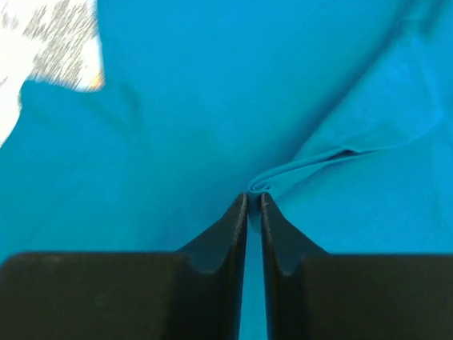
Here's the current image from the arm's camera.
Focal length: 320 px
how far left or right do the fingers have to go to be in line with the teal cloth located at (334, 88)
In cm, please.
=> 6.2 centimeters to the right
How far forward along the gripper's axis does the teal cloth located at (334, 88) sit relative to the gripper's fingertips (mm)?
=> 118 millimeters
